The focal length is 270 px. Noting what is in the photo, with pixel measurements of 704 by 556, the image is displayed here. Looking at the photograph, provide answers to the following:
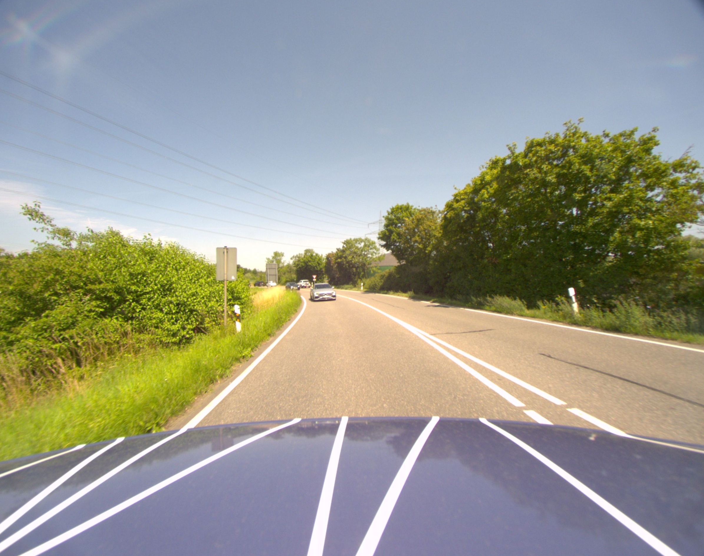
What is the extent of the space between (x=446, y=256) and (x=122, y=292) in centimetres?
1866

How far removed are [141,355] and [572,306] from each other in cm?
1138

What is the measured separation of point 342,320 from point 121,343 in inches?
288

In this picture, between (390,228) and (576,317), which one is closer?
(576,317)

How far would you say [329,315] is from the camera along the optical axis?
1308 cm

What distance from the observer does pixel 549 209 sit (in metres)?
10.3

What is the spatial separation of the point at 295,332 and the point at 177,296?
3717 mm

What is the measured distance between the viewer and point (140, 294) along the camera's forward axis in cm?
652

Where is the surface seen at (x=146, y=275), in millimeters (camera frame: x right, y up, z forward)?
(-5465, 58, 7038)

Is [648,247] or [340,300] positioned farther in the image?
[340,300]

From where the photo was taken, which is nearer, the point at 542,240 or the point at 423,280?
the point at 542,240

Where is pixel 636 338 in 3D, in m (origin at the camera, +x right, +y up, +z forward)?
(6.27, -1.34, 6.03)

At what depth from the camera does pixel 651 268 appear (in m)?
8.72

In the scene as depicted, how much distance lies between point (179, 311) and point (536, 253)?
13.2 metres

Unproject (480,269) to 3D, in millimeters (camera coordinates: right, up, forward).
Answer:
(7285, 452, 15344)

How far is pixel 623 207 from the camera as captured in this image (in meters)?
8.47

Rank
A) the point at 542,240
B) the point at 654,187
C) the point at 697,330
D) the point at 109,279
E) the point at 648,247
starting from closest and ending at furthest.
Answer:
the point at 109,279, the point at 697,330, the point at 648,247, the point at 654,187, the point at 542,240

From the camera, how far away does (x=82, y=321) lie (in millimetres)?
5253

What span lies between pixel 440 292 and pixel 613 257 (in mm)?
11855

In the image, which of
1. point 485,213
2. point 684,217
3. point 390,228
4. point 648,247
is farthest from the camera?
point 390,228

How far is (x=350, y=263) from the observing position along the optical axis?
1719 inches

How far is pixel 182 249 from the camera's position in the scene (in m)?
10.1

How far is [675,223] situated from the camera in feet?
26.3
